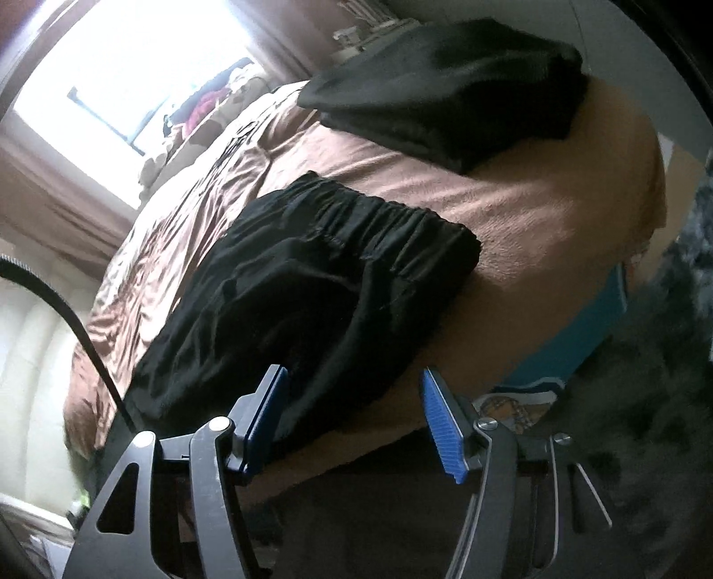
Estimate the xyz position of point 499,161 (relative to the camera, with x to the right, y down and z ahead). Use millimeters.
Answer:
(114, -110, 182)

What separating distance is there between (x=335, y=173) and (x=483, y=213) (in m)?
0.190

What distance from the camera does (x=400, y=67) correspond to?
21.1cm

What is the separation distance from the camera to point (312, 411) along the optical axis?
0.144m

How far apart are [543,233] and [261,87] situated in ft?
5.331

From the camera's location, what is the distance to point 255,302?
0.172 metres

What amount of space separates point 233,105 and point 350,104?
4.586ft

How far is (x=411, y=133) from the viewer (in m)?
0.214

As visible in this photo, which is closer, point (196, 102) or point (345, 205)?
point (345, 205)

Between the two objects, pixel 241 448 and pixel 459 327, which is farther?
pixel 459 327

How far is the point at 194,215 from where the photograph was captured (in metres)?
0.560

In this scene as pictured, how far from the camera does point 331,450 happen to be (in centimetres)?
16.6

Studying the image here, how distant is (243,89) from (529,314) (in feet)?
5.416

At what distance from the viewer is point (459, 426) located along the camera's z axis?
2.93 inches

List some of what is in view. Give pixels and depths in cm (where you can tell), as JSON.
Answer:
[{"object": "bright window", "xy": [134, 80]}, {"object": "brown blanket", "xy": [535, 214]}, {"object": "gathered elastic waistband", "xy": [401, 232]}, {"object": "black pants", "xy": [312, 285], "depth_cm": 16.6}]

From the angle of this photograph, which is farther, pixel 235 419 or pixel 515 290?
pixel 515 290

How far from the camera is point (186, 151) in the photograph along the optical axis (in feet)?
3.886

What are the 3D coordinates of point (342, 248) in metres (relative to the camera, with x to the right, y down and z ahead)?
(-0.007, -0.034, 0.179)
